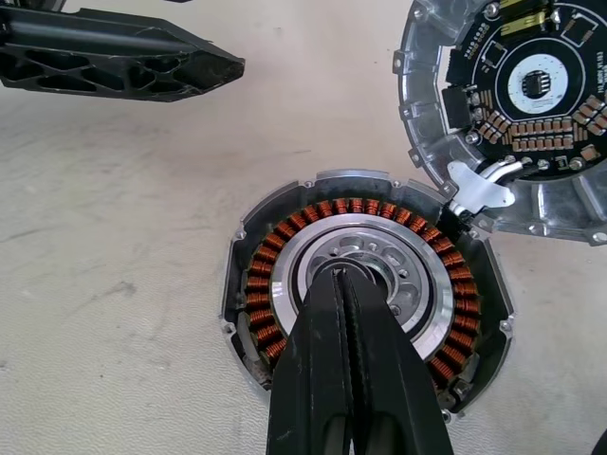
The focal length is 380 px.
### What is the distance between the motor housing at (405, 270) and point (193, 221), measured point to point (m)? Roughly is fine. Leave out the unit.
0.09

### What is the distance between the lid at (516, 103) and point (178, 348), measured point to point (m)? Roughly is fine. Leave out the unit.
0.13

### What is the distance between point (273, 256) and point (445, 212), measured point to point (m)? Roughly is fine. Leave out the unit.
0.06

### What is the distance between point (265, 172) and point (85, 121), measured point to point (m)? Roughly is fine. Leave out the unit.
0.11

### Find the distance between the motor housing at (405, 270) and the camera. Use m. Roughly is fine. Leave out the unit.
0.12

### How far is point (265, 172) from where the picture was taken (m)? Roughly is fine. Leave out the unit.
0.18

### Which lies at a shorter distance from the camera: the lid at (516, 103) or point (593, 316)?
lid at (516, 103)

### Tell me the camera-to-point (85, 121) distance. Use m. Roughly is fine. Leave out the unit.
0.20

